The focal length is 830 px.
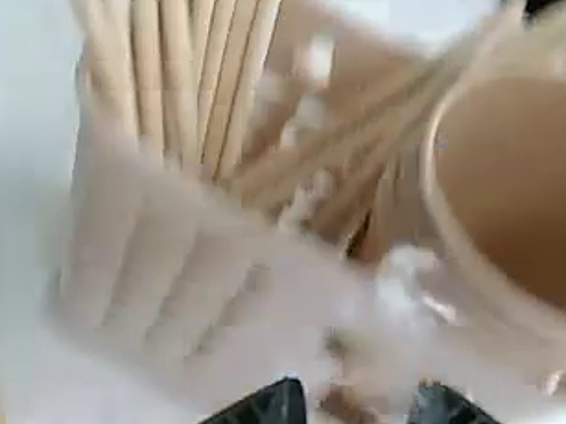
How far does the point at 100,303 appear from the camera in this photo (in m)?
0.31

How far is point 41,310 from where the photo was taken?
0.36 metres

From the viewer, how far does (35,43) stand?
16.51 inches

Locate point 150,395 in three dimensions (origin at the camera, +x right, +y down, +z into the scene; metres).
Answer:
(-0.057, 0.079, 0.357)

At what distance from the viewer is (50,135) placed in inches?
15.71

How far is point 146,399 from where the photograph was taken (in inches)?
14.02

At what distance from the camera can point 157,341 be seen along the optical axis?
0.32 m

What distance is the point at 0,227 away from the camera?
1.214ft

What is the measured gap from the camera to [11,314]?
35.4cm

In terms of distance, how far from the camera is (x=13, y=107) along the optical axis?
39.9 cm

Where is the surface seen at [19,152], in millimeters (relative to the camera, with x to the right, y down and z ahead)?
(-120, -27, 389)

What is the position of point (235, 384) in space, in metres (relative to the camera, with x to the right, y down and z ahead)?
(-0.018, 0.065, 0.313)
